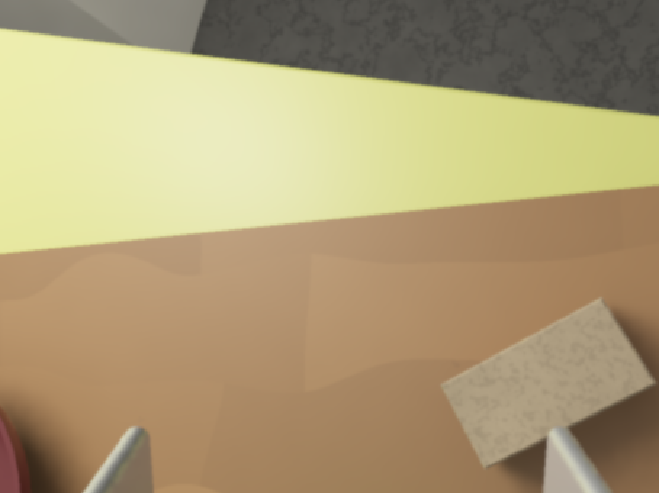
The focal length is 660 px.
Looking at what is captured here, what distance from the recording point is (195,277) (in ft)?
1.016

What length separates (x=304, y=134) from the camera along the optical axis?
304mm

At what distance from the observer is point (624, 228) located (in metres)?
0.240

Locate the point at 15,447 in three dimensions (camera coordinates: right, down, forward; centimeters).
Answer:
(-13.9, 8.9, 29.6)

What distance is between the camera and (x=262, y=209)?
30.5 centimetres

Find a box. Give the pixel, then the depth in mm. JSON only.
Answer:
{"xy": [546, 383], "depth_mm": 220}

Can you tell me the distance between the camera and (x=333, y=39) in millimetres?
1265

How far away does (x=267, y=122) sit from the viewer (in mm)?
312

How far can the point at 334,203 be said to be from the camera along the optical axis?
291mm

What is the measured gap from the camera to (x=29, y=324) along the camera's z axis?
1.128 feet

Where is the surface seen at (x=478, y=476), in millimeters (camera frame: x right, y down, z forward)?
(56, 87, 244)
